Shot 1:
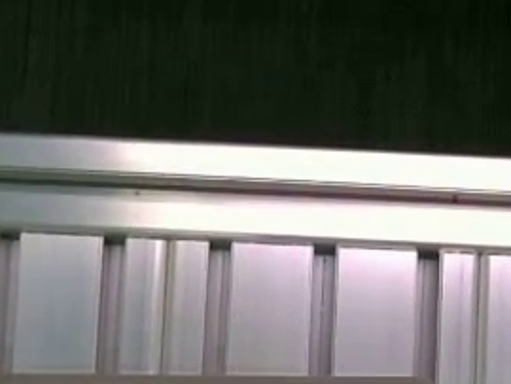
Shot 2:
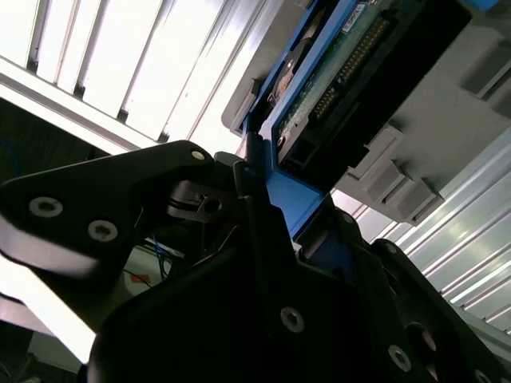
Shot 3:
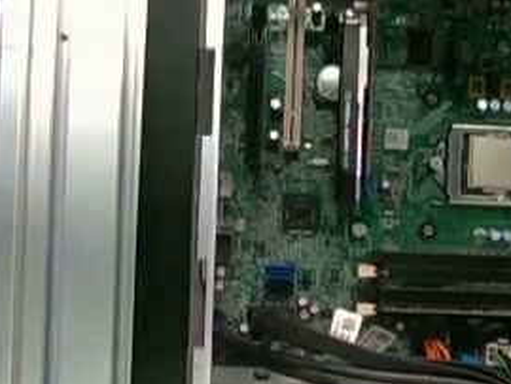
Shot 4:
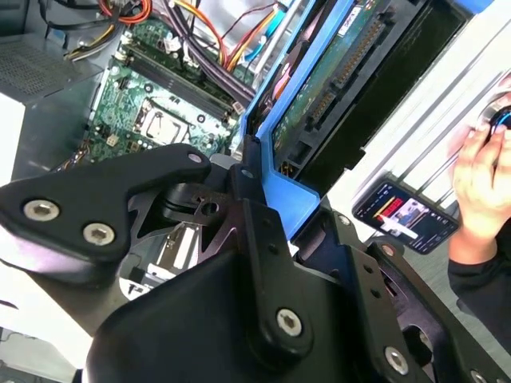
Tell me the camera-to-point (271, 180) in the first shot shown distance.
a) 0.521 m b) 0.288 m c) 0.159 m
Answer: b
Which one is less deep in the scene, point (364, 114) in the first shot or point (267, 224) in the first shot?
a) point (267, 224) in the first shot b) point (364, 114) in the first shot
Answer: a
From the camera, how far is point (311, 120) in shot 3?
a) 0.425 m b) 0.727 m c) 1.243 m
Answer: a
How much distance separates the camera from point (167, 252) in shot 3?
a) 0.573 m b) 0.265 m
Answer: b
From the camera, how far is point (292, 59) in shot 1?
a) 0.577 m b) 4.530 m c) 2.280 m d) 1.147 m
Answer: d
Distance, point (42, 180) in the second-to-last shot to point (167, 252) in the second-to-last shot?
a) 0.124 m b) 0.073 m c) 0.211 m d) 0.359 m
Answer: c
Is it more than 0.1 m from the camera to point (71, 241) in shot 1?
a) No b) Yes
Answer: b
